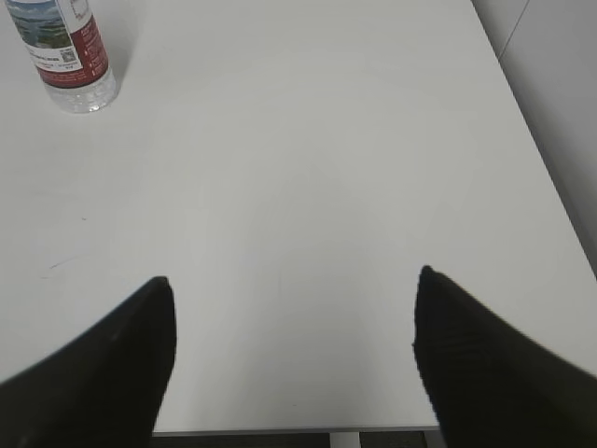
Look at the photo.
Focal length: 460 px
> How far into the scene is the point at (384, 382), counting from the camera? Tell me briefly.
The estimated depth of the point at (384, 382) from the camera is 31.7 cm.
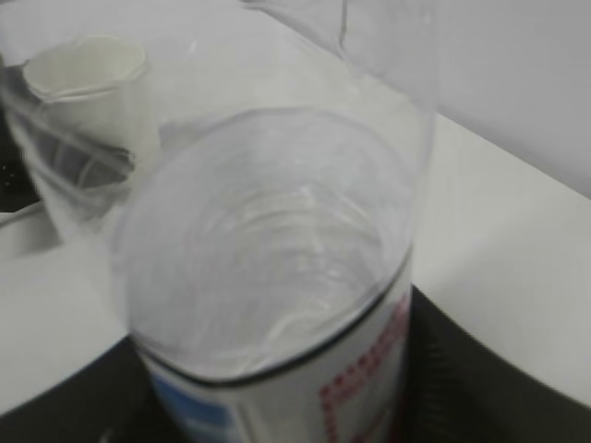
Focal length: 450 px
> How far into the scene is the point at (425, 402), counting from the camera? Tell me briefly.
The estimated depth of the point at (425, 402) from the camera is 8.3 cm.
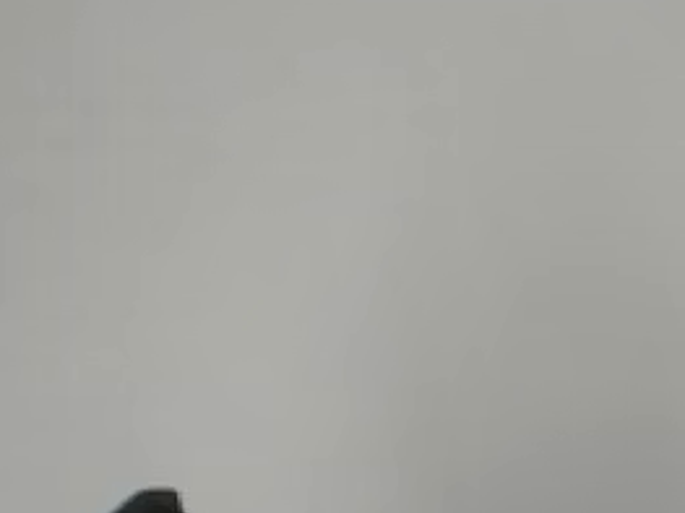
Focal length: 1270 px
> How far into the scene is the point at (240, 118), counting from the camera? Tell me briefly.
The estimated depth of the point at (240, 118) from the camera is 41.9 cm.
